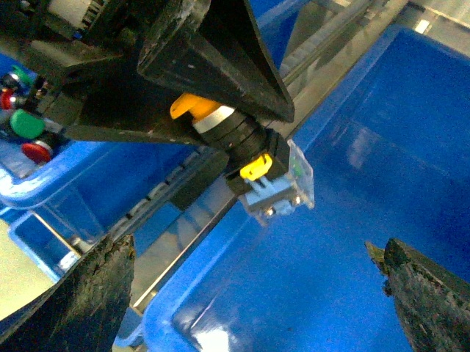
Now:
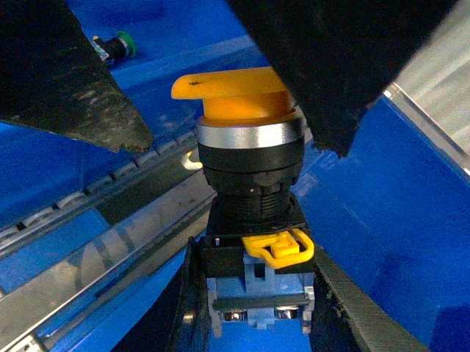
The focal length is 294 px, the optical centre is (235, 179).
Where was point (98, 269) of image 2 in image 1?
[192, 233]
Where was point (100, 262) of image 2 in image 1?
[192, 228]
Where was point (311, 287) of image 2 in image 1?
moved
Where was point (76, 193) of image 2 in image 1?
[159, 184]
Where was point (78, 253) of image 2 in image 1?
[174, 225]
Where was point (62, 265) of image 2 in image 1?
[165, 235]
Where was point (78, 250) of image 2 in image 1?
[173, 223]
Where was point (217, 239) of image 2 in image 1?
on the gripper
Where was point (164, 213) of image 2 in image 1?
hidden
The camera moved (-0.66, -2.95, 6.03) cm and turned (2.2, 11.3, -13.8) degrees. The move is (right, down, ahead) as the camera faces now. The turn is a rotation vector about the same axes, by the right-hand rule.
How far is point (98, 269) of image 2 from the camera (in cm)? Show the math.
Match in image 1: (192, 233)
Lens distortion: small
With the camera's turn undone = (192, 233) rotated by (-2.2, -11.3, 13.8) degrees = (116, 228)
Parallax in y = 228 - 269 = -41 px
Pixels from centre = 228 - 179 = 49 px
Depth = (focal length * move down - pixels from centre * move ahead) / parallax = (294 * (-2.95) - 49 * 6.03) / (-41) = (-867.3 - 295.47) / (-41) = -1162.77 / (-41) = 28.4 cm
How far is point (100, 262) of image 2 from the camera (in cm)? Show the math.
Match in image 1: (192, 228)
Lens distortion: small
With the camera's turn undone = (192, 228) rotated by (-2.2, -11.3, 13.8) degrees = (117, 223)
Parallax in y = 223 - 262 = -39 px
Pixels from centre = 223 - 179 = 44 px
Depth = (focal length * move down - pixels from centre * move ahead) / parallax = (294 * (-2.95) - 44 * 6.03) / (-39) = (-867.3 - 265.32) / (-39) = -1132.62 / (-39) = 29.0 cm
